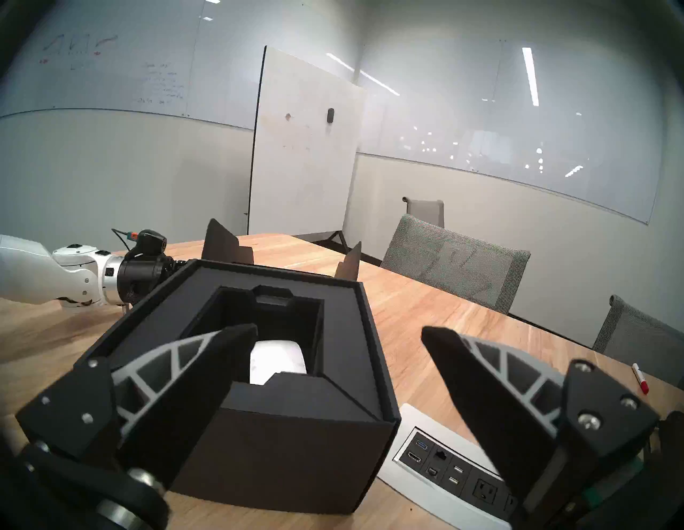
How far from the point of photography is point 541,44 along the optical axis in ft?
5.225

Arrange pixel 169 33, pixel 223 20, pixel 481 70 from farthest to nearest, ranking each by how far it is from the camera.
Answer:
1. pixel 481 70
2. pixel 223 20
3. pixel 169 33

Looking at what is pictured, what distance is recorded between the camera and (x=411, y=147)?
2.503m

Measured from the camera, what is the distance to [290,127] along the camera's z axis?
202.1 cm

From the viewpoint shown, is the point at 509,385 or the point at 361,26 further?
the point at 361,26

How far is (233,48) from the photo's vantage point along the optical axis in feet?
5.578

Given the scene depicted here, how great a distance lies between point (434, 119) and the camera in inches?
91.31

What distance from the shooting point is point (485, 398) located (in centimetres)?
6.8

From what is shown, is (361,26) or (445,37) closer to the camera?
(445,37)

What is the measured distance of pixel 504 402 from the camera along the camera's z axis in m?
0.061

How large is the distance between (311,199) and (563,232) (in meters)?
2.164

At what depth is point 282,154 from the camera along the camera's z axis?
205.8 cm

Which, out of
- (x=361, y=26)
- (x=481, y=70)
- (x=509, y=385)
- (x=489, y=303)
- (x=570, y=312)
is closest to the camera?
(x=509, y=385)

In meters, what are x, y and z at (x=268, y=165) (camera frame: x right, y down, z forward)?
(-0.547, -0.723, 2.000)

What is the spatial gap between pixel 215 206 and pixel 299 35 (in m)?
1.683

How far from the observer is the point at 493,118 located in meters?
1.995

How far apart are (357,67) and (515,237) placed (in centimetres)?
241.4

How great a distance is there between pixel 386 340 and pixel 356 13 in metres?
3.336

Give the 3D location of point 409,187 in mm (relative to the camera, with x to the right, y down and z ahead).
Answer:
(720, -709, 2587)

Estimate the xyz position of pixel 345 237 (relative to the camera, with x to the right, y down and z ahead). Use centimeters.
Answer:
(9.7, -25.3, 318.8)

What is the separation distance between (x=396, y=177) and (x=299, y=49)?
1.499 m

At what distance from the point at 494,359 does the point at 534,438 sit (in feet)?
0.090
